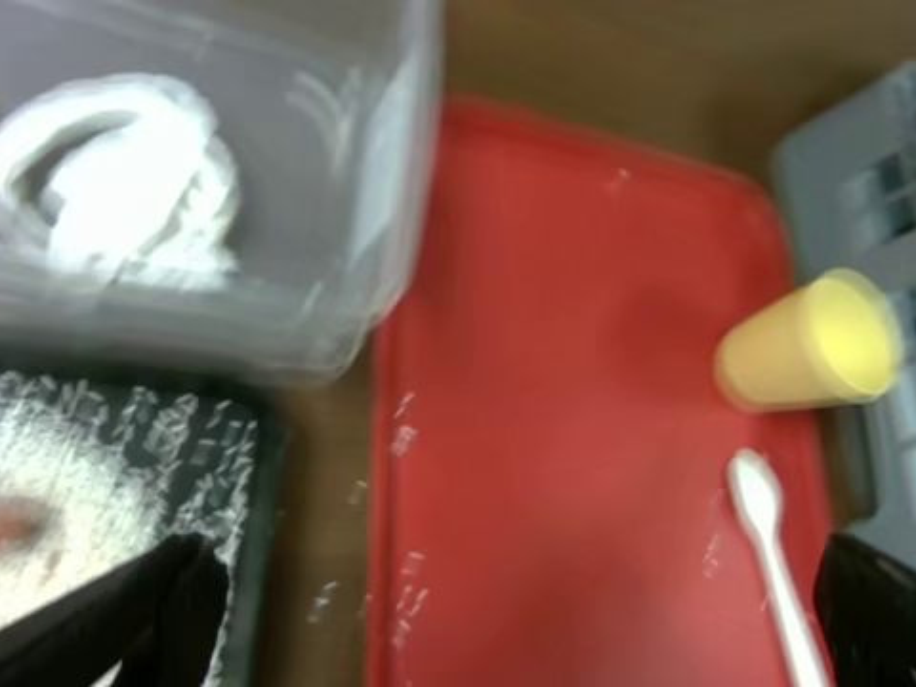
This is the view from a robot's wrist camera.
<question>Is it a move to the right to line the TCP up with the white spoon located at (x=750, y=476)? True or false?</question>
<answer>True.</answer>
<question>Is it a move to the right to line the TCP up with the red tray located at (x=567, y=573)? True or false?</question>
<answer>True.</answer>
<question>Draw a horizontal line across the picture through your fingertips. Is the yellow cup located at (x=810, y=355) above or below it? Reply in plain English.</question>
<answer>In the picture, the yellow cup located at (x=810, y=355) is above the fingertips.</answer>
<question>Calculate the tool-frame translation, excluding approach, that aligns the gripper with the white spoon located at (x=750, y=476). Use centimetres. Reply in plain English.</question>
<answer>Aligning the claw with the white spoon located at (x=750, y=476) in the gripper's frame takes 14.7 centimetres right and 17.5 centimetres down.</answer>
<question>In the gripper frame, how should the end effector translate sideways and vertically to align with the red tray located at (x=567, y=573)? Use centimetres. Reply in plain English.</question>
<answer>The sideways and vertical offset from the gripper's axis to the red tray located at (x=567, y=573) is 2.6 centimetres right and 17.9 centimetres down.</answer>
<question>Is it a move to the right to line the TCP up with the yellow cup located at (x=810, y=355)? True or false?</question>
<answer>True.</answer>
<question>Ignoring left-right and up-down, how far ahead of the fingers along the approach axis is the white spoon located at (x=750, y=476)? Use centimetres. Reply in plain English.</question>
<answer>Projected onto the approach axis, the distance from the fingertips to the white spoon located at (x=750, y=476) comes to 24.5 centimetres.</answer>
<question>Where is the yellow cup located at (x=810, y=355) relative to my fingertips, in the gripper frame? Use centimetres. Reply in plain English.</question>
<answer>In gripper coordinates, the offset from the fingertips to the yellow cup located at (x=810, y=355) is 15.4 centimetres right, 7.6 centimetres down and 22.0 centimetres forward.</answer>
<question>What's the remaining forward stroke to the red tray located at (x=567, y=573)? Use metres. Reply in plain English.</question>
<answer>To be level with the red tray located at (x=567, y=573), the gripper must still advance 0.170 metres.</answer>
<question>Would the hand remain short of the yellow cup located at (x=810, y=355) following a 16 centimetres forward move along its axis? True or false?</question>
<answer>True.</answer>
